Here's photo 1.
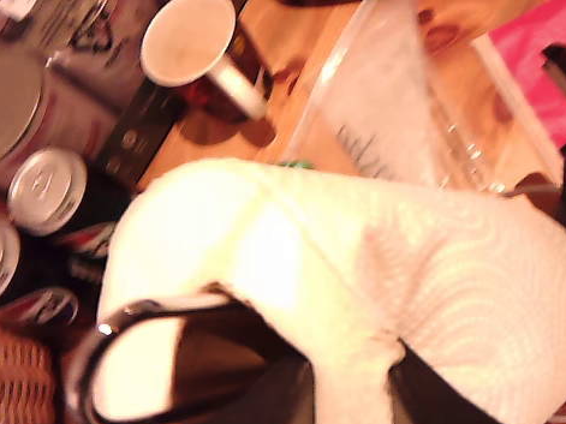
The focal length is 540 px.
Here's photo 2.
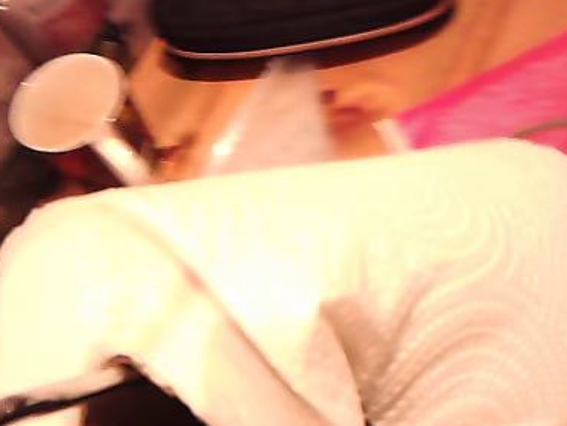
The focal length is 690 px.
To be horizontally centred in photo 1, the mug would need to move right.
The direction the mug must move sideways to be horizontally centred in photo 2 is right.
